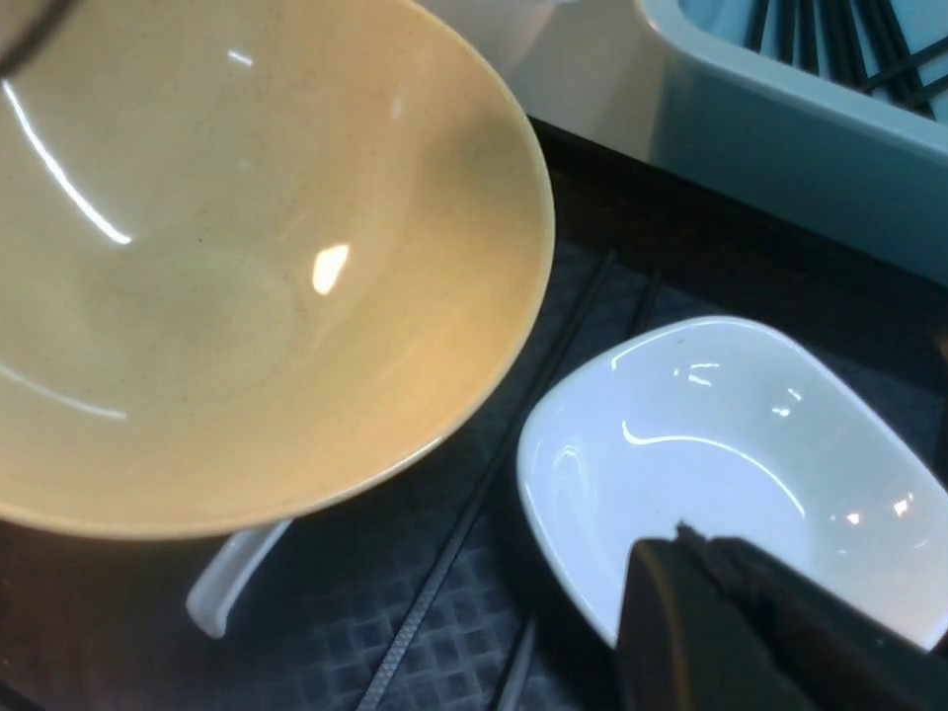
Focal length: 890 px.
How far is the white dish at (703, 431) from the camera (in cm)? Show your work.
True size ≈ 13.8 cm
Opposite edges: (518, 479), (938, 484)
Apparent size = √((938 - 518)² + (484 - 479)²) = 420 px
Depth = focal length × true size / apparent size = 890 × 13.8 / 420 = 29.2 cm
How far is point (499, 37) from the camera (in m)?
0.386
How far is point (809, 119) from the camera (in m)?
0.313
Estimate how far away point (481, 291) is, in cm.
26.0
